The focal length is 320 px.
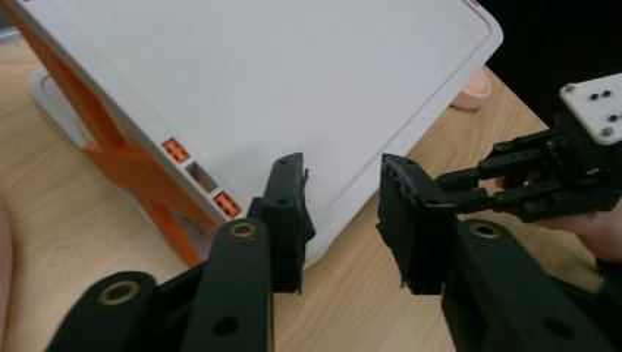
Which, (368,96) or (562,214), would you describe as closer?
(368,96)

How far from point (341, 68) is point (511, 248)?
0.405 ft

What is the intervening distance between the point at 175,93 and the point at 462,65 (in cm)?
17.2

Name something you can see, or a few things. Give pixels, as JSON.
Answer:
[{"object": "pink slipper", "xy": [470, 91]}]

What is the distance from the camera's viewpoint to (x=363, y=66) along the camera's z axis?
0.556 feet

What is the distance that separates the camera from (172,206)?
0.154 meters

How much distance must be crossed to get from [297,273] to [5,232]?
0.794ft

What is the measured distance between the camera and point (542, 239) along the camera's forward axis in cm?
40.2

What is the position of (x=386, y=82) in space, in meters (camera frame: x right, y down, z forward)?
(0.040, -0.050, 0.171)

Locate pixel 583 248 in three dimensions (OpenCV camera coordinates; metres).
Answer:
(0.363, 0.097, 0.421)

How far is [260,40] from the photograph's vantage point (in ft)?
0.495

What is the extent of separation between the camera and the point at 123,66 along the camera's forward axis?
0.400 ft

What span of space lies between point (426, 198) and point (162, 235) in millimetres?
236

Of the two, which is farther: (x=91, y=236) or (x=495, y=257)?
(x=91, y=236)

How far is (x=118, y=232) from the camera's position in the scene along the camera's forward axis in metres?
0.247

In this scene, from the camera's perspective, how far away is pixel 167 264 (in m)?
0.249

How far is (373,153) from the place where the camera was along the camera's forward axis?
0.150m

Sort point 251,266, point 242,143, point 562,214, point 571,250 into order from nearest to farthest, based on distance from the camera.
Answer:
point 251,266 < point 242,143 < point 562,214 < point 571,250
